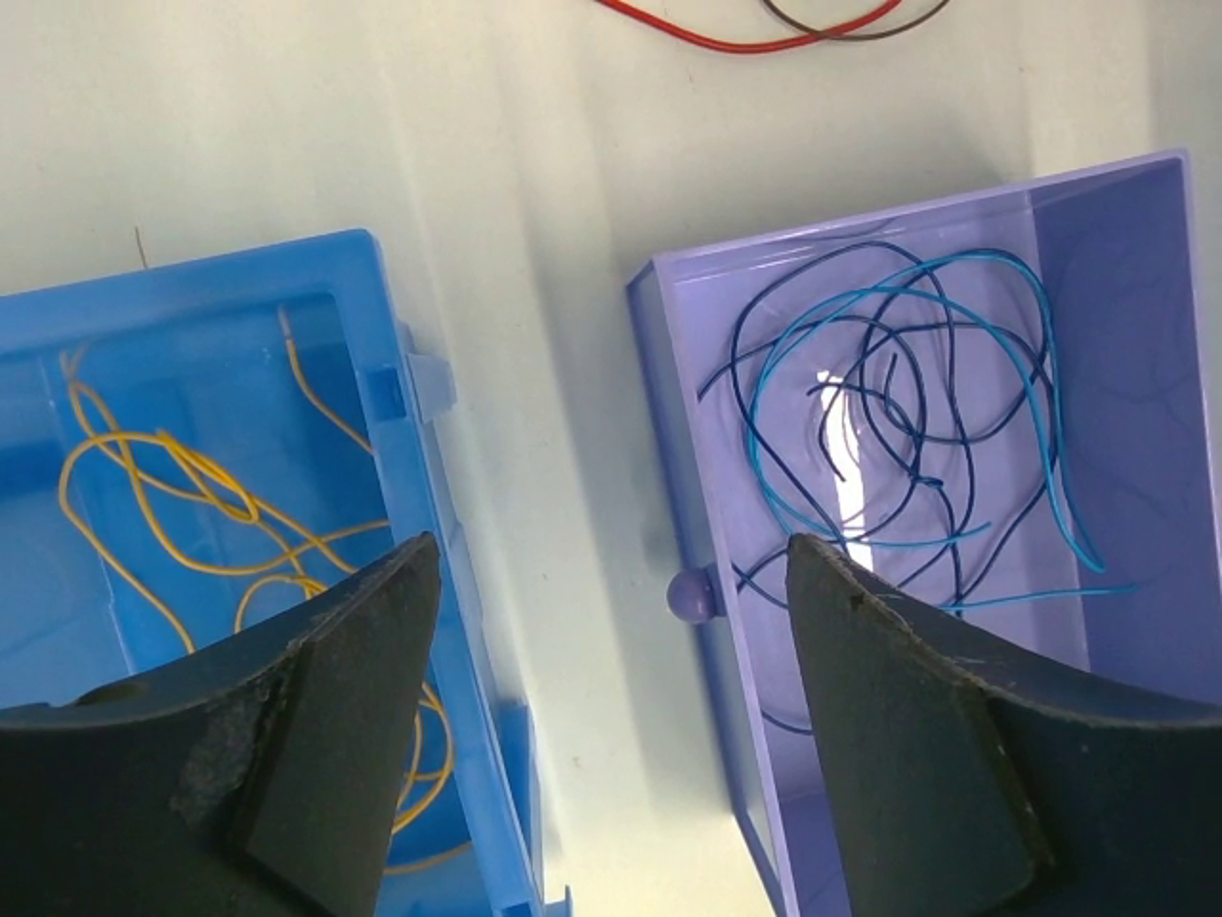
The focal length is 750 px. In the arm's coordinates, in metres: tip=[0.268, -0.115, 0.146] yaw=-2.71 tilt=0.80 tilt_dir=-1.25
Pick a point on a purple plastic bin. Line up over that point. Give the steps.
Purple plastic bin: pixel (1104, 234)
Spot straight below the gripper: (573, 479)
Error right in the image: about 0.184 m
Error up in the image: about 0.087 m
Image right, in the arm's axes = (cos(yaw), sin(yaw)) = (cos(-2.71), sin(-2.71)) = (-0.908, -0.418)
Image up, in the arm's axes = (-sin(yaw), cos(yaw)) = (0.418, -0.908)
Move = error right * image right + error up * image up = 0.184 * (-0.908, -0.418) + 0.087 * (0.418, -0.908) = (-0.131, -0.156) m
Goal = tip + move = (0.268, -0.115) + (-0.131, -0.156) = (0.137, -0.271) m
Length of the move = sqrt((-0.131)^2 + (-0.156)^2) = 0.204 m
Lined up already (within 0.02 m)? 0.204 >= 0.02, so no
